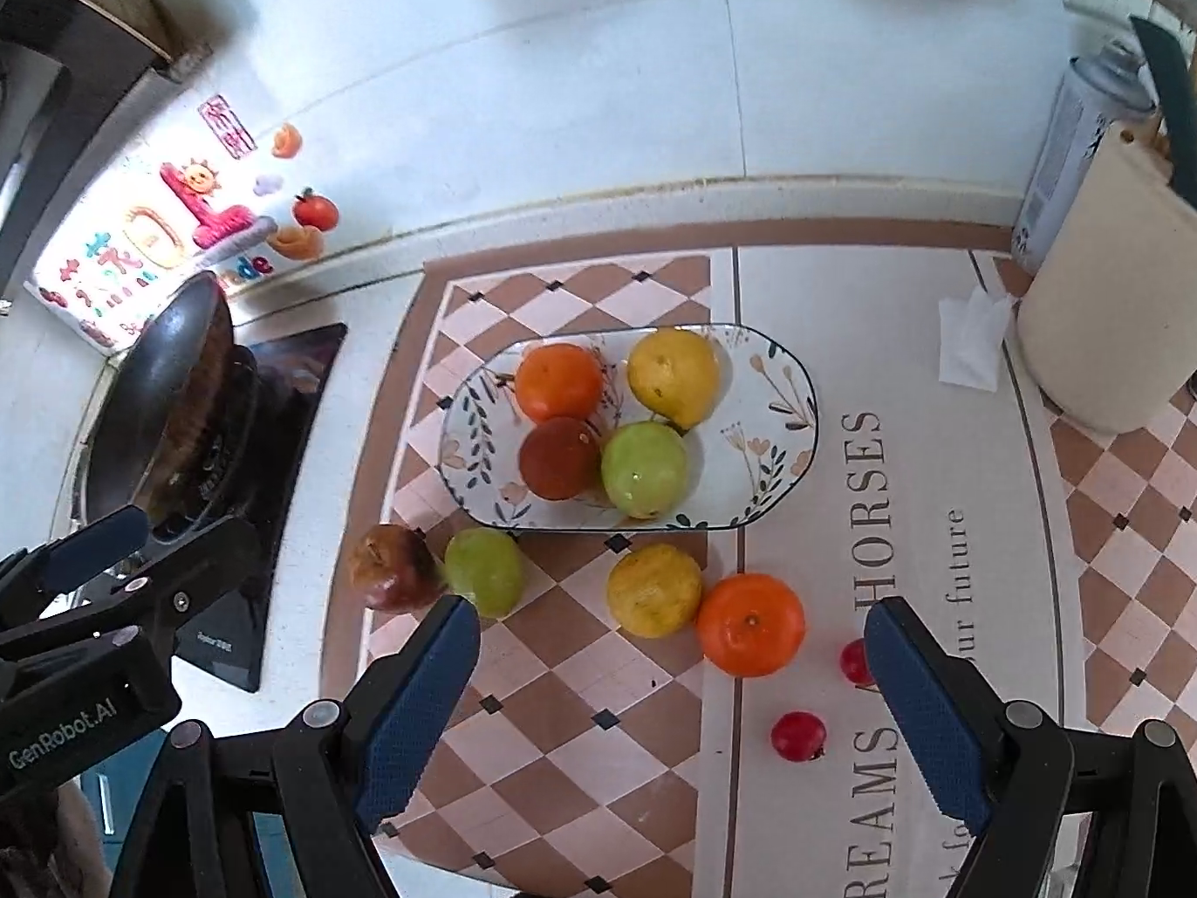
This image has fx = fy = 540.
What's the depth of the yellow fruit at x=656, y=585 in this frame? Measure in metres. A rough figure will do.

0.30 metres.

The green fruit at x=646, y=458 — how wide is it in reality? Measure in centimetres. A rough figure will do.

It's about 5 centimetres across.

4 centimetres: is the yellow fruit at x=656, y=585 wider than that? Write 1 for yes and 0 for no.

1

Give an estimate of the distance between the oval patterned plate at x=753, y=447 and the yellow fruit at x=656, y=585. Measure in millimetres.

approx 127 millimetres

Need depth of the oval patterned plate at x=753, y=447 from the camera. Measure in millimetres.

That's 374 millimetres.

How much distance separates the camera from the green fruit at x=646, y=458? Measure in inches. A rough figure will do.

Close to 13 inches.

